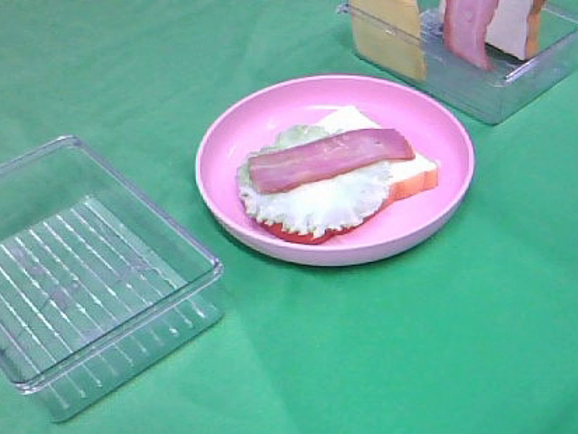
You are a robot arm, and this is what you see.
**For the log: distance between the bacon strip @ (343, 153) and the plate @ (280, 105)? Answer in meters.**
Approximately 0.098 m.

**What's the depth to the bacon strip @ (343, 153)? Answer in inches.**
Roughly 20.6 in.

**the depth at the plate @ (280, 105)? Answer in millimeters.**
It's roughly 583 mm from the lens.

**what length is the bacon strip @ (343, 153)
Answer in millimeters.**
close to 123 mm

